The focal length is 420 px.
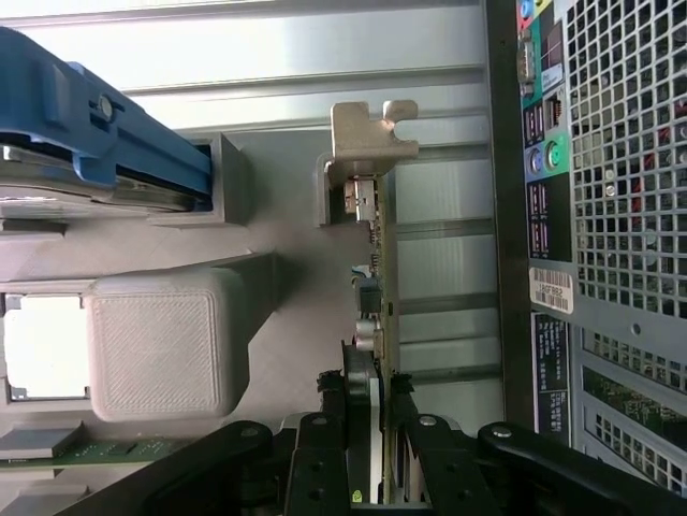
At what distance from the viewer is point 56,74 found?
74mm

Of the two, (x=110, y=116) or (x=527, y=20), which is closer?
(x=110, y=116)

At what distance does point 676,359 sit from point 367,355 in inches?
3.72

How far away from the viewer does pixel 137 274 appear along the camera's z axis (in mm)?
82

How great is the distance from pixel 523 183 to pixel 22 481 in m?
0.30

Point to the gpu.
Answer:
(375, 270)

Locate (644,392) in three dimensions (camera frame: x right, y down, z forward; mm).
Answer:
(111, 48, 153)

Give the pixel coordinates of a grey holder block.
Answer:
(335, 188)

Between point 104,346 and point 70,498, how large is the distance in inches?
7.84

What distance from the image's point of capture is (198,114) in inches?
8.63

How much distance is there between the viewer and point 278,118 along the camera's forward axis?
0.22 meters

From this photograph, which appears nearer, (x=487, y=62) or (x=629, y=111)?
(x=629, y=111)

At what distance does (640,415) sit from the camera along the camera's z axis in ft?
0.54

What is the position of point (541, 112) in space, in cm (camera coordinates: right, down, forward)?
(8.8, -6.7, 18.6)

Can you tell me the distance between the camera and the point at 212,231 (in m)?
0.22

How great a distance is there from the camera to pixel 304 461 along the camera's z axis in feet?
0.28

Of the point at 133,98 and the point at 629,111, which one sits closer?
the point at 629,111

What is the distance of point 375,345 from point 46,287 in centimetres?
16.5

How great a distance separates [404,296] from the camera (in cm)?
22.7
